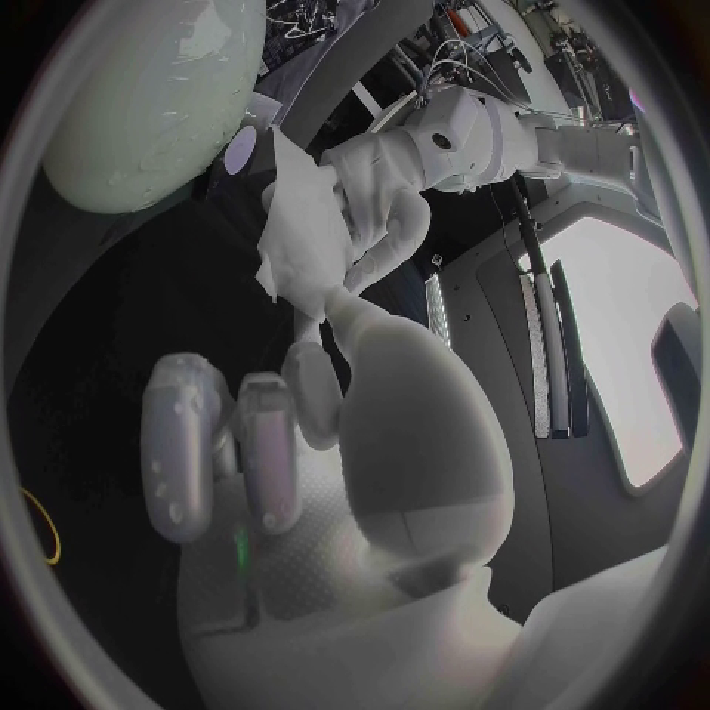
**Question:** At what distance from the camera does the spot at pixel (472, 227) appear? Round it.
**Answer:** It's roughly 268 centimetres from the lens.

**Question:** camera to the spot at pixel (465, 243) distance pls
Round it.
**Answer:** Close to 288 centimetres.

**Question:** Tell me how far into the scene the spot at pixel (479, 244) sits, measured from the camera. Round it.
**Answer:** Maybe 273 centimetres.

**Question:** Report the depth value at the spot at pixel (225, 265). Round it.
**Answer:** It's about 64 centimetres away.

